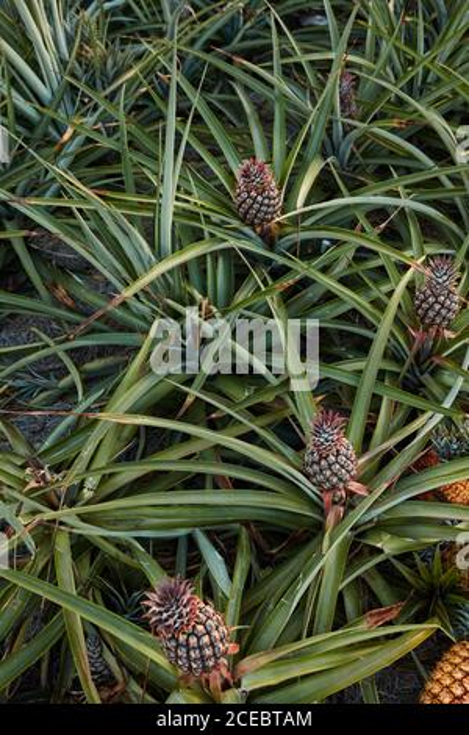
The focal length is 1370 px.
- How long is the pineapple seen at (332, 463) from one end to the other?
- 17 cm
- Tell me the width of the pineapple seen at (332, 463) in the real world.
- 8 cm
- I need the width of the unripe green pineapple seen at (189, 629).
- 9 cm
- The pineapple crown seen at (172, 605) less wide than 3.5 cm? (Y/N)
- N
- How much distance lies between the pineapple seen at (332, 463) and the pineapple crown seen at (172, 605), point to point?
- 41 cm
